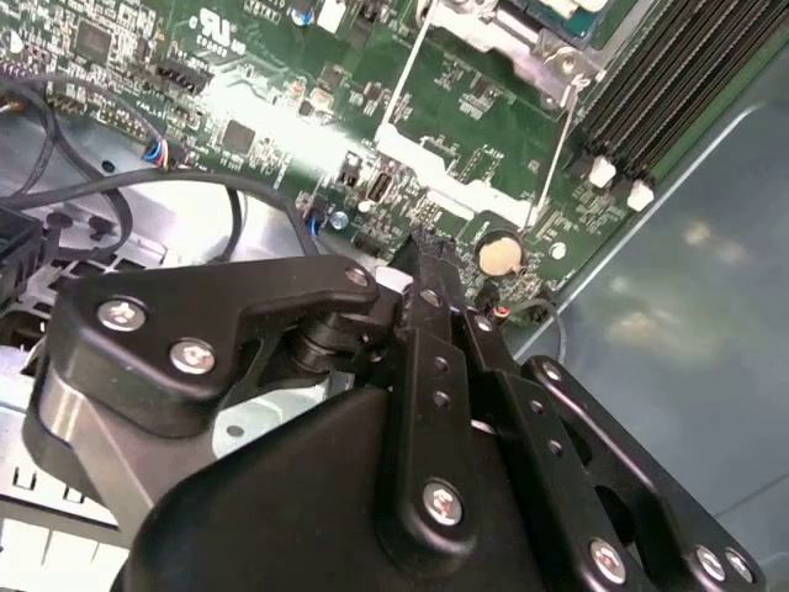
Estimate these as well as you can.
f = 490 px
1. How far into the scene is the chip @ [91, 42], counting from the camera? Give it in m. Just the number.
0.18
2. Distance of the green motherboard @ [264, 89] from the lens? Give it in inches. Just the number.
7
